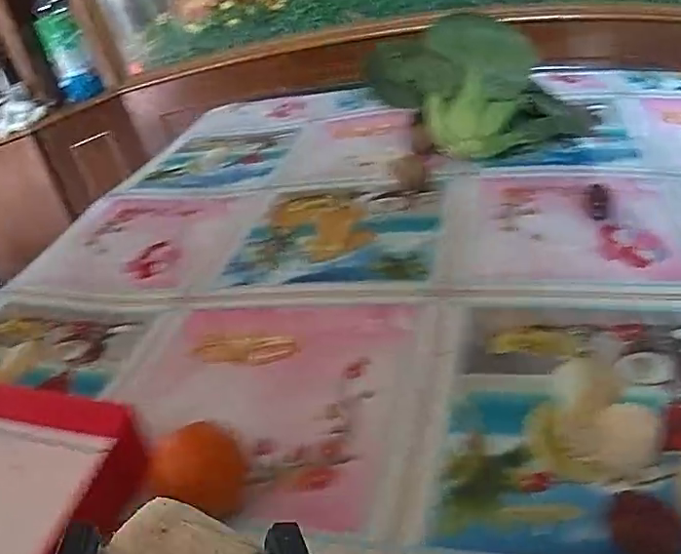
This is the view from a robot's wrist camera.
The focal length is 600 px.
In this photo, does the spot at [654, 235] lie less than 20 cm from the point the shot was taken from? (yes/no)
no
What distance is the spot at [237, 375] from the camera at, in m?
It's 0.263 m away.
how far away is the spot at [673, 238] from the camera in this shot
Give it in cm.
It's about 29.6 cm away.
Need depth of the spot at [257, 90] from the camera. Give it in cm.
About 132.4 cm.
